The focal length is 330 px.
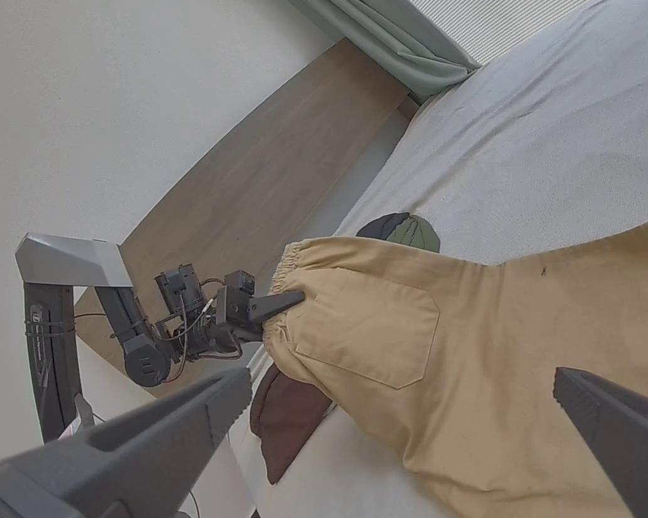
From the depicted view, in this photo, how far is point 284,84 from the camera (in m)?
1.127

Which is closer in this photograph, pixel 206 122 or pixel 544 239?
pixel 544 239

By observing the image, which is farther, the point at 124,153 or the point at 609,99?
the point at 124,153

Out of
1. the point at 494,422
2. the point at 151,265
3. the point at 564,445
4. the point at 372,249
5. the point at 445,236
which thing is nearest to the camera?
the point at 564,445

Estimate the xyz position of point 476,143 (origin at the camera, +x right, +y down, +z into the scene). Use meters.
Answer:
(0.316, -0.241, 0.604)

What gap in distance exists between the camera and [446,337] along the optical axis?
0.323 metres

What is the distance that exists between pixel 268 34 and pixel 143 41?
490 millimetres

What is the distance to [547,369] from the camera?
234 millimetres

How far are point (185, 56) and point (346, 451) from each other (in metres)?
1.284

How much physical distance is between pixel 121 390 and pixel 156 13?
1.264 m

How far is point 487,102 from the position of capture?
28.22 inches

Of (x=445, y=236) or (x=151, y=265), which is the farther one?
(x=151, y=265)

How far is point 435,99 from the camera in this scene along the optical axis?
1.174 meters

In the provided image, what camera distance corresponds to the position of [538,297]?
0.278m

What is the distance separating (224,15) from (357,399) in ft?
4.677

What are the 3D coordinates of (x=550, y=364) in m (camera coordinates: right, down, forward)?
(0.188, 0.098, 0.233)

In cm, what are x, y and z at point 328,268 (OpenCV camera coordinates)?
(0.4, 1.0, 37.4)

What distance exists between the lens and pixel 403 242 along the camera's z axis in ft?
1.799

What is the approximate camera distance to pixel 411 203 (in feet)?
2.274

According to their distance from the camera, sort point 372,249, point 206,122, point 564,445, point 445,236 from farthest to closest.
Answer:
point 206,122, point 445,236, point 372,249, point 564,445

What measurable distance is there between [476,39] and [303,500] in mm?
1478

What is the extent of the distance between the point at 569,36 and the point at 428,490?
0.975 meters

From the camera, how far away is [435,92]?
1.172m
